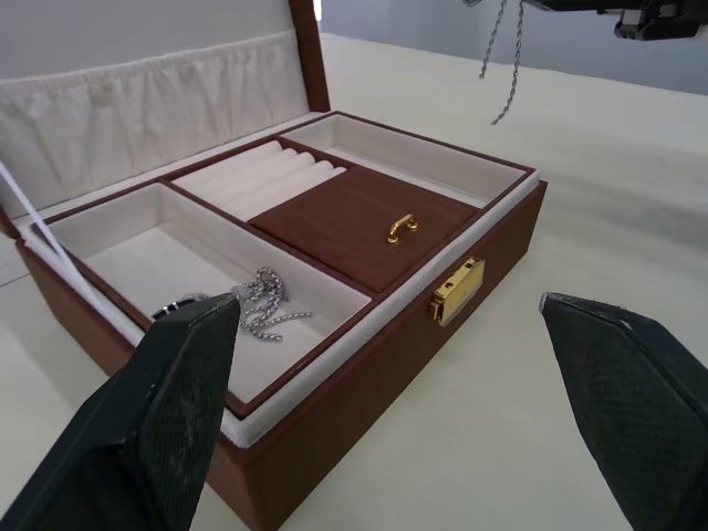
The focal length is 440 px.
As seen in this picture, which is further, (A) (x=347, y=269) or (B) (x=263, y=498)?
(A) (x=347, y=269)

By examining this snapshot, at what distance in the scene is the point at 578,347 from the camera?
85mm

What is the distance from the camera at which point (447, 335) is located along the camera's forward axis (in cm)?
21.2

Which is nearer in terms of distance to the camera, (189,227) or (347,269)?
(347,269)

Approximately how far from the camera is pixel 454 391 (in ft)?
0.64

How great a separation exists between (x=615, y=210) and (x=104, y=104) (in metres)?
0.34

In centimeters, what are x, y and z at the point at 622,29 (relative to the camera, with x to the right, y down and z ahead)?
(15.3, -13.1, 25.0)

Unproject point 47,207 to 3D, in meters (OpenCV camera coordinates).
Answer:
(-0.160, -0.027, 0.227)

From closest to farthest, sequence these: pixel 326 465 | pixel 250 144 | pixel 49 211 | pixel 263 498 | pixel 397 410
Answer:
pixel 263 498 → pixel 326 465 → pixel 397 410 → pixel 49 211 → pixel 250 144

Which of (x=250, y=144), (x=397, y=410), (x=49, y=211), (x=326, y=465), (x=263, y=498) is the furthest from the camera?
(x=250, y=144)

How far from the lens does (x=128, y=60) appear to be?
0.24m

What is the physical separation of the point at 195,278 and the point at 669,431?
0.20 meters

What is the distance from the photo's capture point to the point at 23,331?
0.23m

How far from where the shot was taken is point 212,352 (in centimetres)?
8.2

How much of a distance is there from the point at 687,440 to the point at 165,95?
0.933ft

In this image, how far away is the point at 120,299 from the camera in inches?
6.26

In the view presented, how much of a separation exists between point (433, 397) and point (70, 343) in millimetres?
181

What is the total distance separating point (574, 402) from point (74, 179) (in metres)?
0.25

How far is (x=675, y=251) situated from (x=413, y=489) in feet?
0.78

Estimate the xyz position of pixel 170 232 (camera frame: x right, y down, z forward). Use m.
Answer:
(-0.101, -0.015, 0.242)

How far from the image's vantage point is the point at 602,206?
1.084 ft

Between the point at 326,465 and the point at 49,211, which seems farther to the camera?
the point at 49,211

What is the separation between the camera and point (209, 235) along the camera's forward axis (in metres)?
0.22
